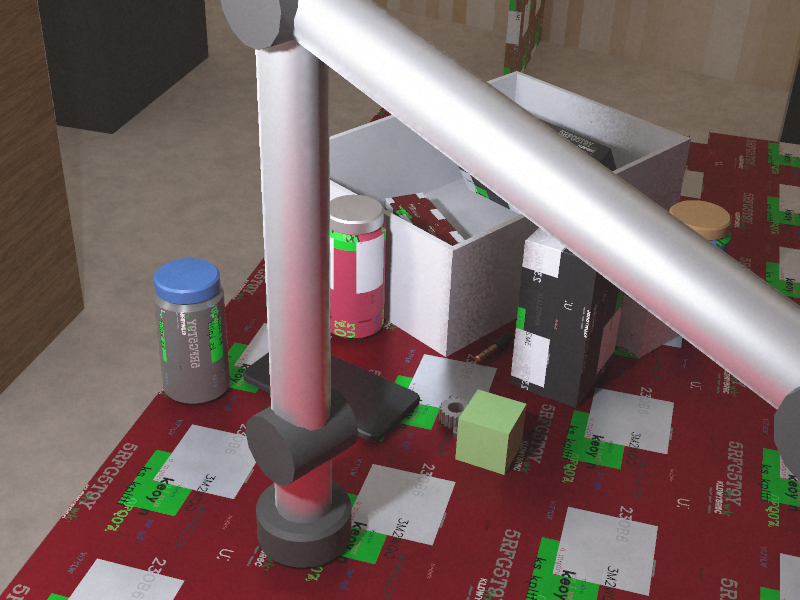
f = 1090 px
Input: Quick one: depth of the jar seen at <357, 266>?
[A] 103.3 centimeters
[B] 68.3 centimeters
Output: [A]
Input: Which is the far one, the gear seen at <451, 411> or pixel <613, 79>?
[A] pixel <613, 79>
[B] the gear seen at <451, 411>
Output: [A]
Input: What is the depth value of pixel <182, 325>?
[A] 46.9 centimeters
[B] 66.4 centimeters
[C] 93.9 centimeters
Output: [C]
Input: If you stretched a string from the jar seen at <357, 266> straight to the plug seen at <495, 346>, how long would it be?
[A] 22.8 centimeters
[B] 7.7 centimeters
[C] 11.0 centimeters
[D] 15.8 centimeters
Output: [D]
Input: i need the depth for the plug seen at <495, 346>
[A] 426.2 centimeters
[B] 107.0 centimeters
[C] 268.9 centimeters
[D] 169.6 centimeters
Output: [B]
